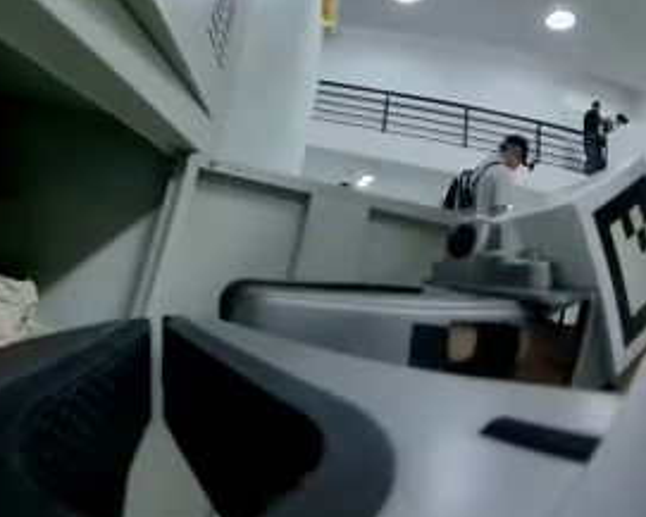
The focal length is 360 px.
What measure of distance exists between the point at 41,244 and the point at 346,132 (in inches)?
283.32

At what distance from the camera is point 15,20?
6.3 centimetres

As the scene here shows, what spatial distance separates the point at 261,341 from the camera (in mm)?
100

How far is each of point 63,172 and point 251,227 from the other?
0.633 ft

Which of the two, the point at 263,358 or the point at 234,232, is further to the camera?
the point at 234,232

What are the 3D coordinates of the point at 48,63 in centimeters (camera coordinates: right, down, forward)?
(-9.7, -7.0, 9.1)

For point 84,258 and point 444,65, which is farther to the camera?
point 444,65

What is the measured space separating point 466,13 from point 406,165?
3078 millimetres

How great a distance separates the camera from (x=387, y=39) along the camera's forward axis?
6.940 meters

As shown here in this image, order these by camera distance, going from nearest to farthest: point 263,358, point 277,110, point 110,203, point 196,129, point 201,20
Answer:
point 263,358, point 201,20, point 196,129, point 110,203, point 277,110

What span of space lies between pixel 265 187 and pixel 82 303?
0.198 metres

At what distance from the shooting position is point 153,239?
26.4 cm

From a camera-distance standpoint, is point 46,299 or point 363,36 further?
point 363,36

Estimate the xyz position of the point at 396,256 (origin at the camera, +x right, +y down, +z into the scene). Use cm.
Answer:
(5.3, -0.1, 28.3)

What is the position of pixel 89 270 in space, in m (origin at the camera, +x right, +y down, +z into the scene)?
(-0.201, 0.021, 0.280)

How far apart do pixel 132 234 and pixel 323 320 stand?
0.709ft

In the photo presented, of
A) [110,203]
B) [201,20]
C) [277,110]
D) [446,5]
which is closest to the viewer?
[201,20]

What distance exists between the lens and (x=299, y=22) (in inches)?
14.25

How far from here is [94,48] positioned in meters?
0.093

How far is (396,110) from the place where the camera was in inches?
282.47

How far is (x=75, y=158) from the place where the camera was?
26.9 centimetres

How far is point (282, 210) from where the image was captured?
26.8 centimetres

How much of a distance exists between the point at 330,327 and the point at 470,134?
820.8cm
